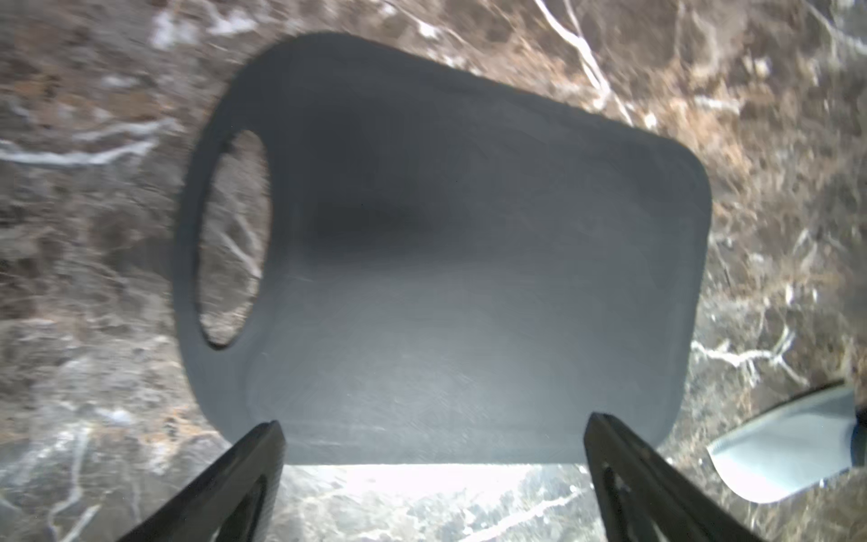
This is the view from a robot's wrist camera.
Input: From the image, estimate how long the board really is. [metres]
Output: Around 0.323 meters, longest side.
